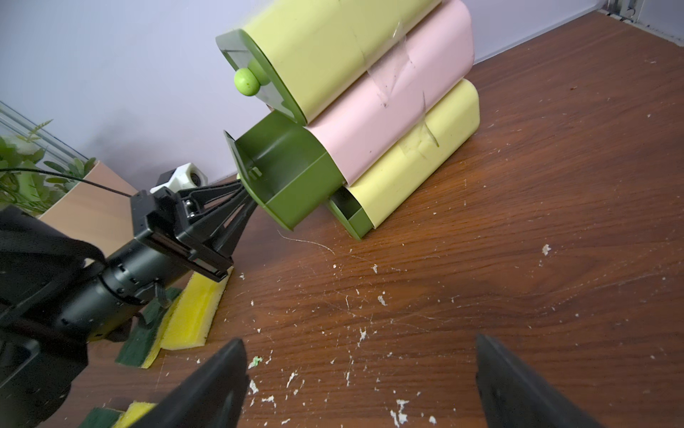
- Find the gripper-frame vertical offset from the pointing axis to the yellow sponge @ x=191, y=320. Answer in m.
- Down by 0.20 m.
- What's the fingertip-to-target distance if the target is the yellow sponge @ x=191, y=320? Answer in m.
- ~0.36 m.
